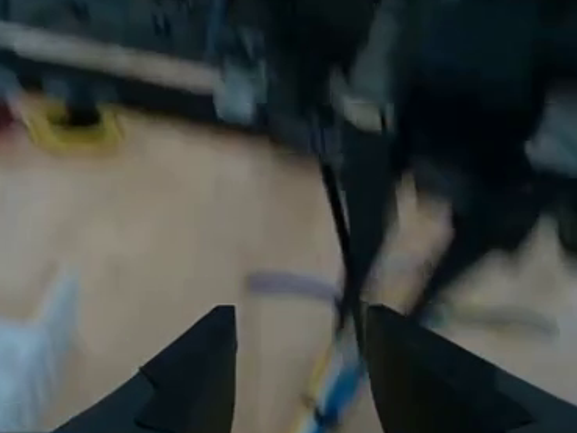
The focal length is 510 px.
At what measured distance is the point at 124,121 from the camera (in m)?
0.50

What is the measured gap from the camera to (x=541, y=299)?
0.42 meters

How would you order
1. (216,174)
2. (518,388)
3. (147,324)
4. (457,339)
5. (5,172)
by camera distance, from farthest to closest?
(216,174), (5,172), (457,339), (147,324), (518,388)

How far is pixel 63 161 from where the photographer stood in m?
0.42

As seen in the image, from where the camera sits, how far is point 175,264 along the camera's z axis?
34.0 centimetres

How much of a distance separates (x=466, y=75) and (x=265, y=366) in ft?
0.61

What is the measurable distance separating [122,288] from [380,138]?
187 millimetres

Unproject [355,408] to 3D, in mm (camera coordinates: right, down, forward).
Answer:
(37, 106, 277)

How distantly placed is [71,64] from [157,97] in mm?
108

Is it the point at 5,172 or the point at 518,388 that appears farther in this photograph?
the point at 5,172

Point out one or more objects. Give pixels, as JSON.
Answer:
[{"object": "cables", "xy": [322, 407]}]

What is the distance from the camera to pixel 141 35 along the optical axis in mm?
3143

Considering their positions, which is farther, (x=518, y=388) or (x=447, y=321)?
(x=447, y=321)

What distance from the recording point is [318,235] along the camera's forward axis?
0.42 meters

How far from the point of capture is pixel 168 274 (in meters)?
0.33

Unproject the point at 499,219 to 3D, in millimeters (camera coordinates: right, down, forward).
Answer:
(83, 1, 204)

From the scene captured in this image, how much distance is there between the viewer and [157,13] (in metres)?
3.32

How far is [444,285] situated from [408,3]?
110 mm
